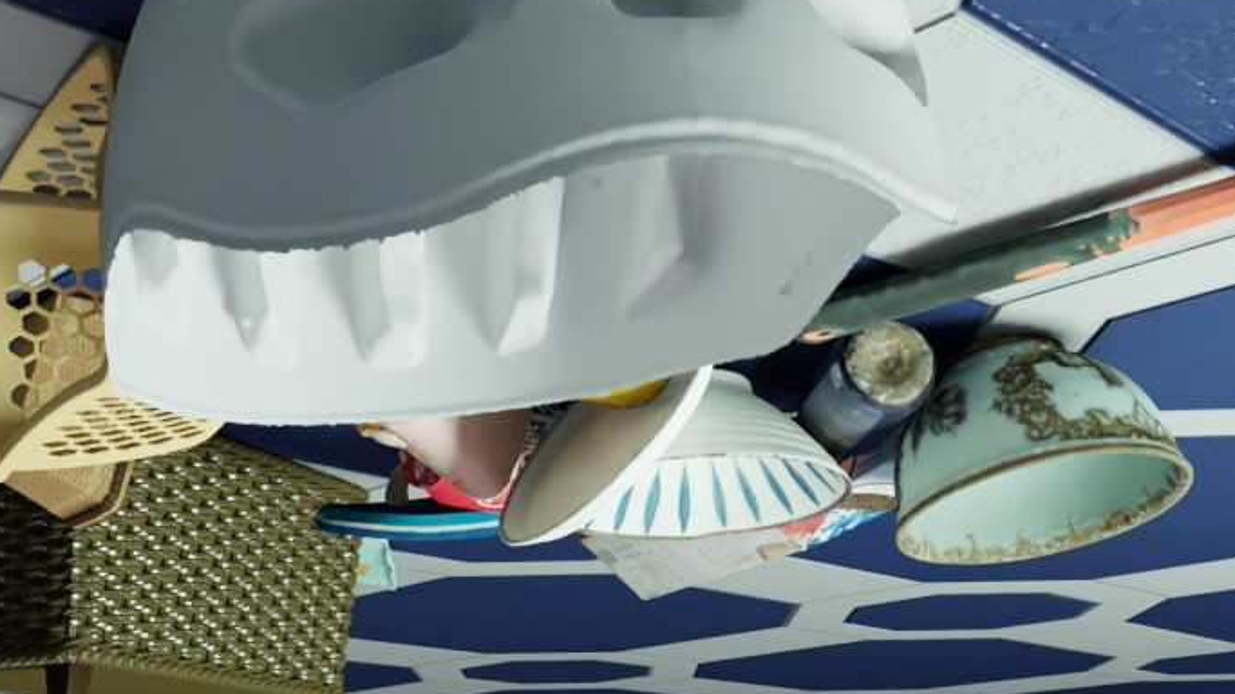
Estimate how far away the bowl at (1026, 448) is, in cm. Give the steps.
Edge pixels: (894, 470), (1195, 472)
True size ≈ 16.7 cm
Size in pixels = √((1195 − 894)² + (472 − 470)²) = 301 px
Focal length ≈ 1660 px
Depth = focal length × true size / size in pixels = 1660 × 16.7 / 301 = 92.1 cm
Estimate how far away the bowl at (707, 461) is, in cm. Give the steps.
Edge pixels: (727, 371), (592, 535)
True size ≈ 12.2 cm
Size in pixels = √((727 − 592)² + (535 − 371)²) = 212 px
Depth = focal length × true size / size in pixels = 1660 × 12.2 / 212 = 95.5 cm
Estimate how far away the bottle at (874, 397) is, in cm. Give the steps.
Edge pixels: (919, 332), (818, 442)
True size ≈ 8.5 cm
Size in pixels = √((919 − 818)² + (442 − 332)²) = 149 px
Depth = focal length × true size / size in pixels = 1660 × 8.5 / 149 = 94.7 cm
